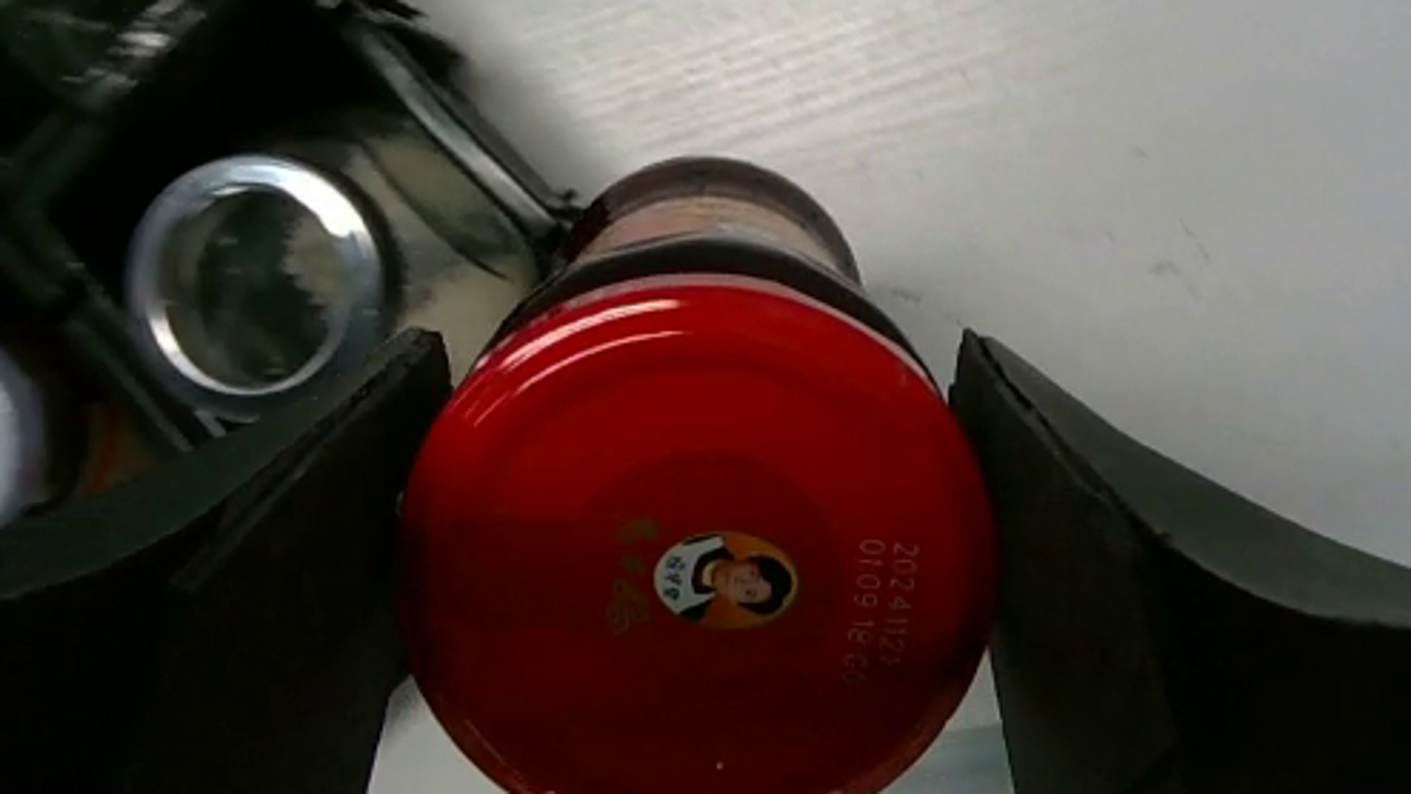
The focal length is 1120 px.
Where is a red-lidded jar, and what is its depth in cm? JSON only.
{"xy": [698, 518], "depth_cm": 11.1}
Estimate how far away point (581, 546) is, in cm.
11.2
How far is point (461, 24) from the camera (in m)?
0.382
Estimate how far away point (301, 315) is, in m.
0.282
